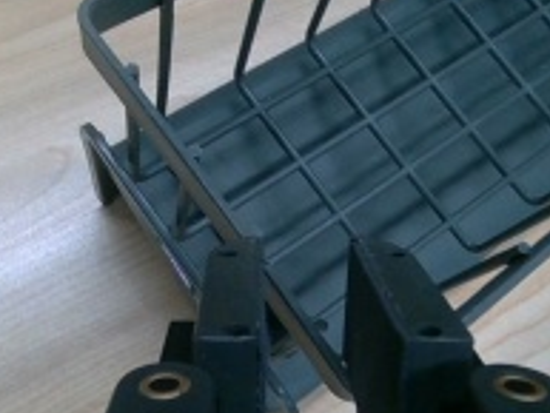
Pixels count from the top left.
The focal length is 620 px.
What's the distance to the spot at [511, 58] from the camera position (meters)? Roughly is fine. 0.25 m
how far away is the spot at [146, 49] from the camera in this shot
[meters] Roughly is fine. 0.24 m
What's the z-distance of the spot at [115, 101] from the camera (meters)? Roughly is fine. 0.23 m
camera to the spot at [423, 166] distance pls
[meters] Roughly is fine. 0.22 m
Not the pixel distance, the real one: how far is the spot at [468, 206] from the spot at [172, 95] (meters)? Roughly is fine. 0.11 m
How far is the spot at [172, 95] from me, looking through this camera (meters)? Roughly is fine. 0.23 m
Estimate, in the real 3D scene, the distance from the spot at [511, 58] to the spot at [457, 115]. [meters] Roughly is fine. 0.04 m
